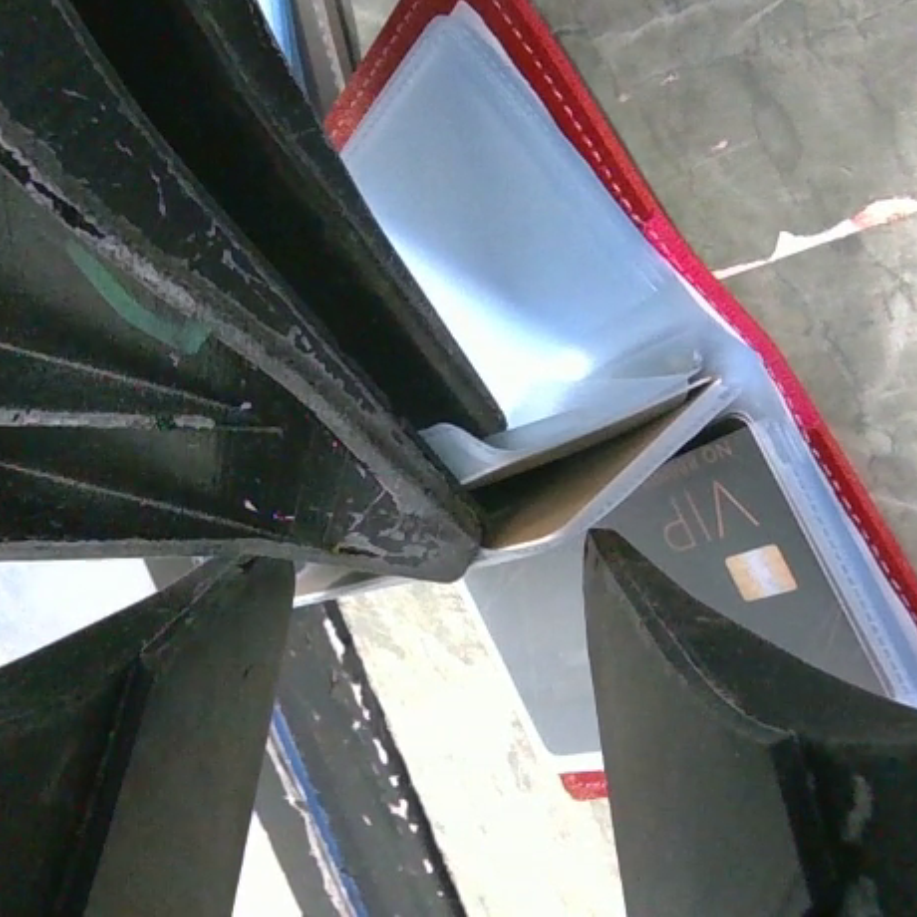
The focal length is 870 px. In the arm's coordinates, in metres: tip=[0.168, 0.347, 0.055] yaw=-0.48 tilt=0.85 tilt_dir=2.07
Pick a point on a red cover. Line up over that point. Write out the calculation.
Red cover: pixel (513, 20)
Spot straight below the gripper: (585, 460)
Error right in the image ≈ -0.012 m
Error up in the image ≈ 0.082 m
Image right, in the arm's axes = (cos(yaw), sin(yaw)) = (cos(-0.48), sin(-0.48)) = (0.887, -0.462)
Image up, in the arm's axes = (-sin(yaw), cos(yaw)) = (0.462, 0.887)
Move = error right × image right + error up × image up = -0.012 × (0.887, -0.462) + 0.082 × (0.462, 0.887) = (0.027, 0.078) m
Target = tip + move = (0.168, 0.347) + (0.027, 0.078) = (0.195, 0.425) m
Distance to move = √(0.027² + 0.078²) = 0.083 m
Lined up before the move (within 0.02 m)? 0.083 ≥ 0.02, so no
